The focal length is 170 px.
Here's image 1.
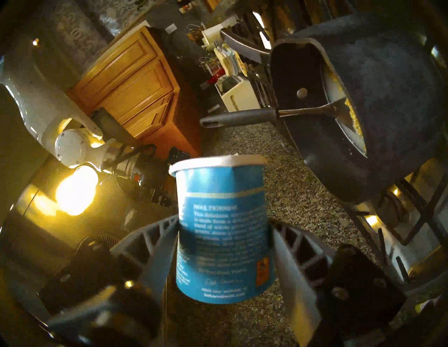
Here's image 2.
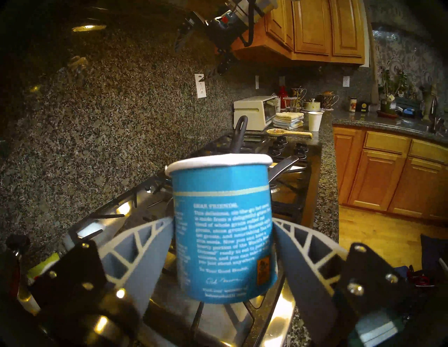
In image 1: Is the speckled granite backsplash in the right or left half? Right.
